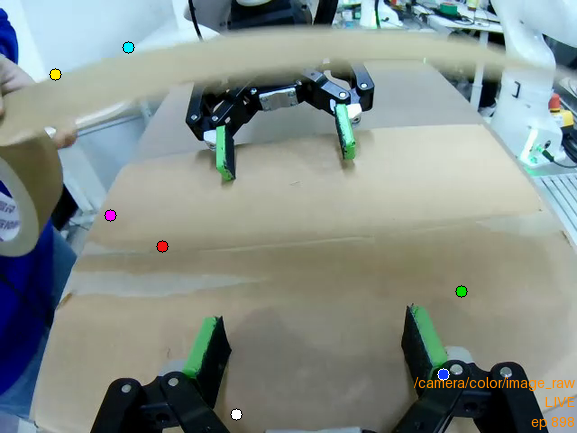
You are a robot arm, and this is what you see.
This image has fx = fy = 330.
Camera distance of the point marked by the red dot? 19.9 cm
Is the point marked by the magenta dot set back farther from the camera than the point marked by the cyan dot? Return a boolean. False
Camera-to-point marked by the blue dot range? 8.6 cm
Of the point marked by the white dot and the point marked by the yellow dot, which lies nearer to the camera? The point marked by the white dot
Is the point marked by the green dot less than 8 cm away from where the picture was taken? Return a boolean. False
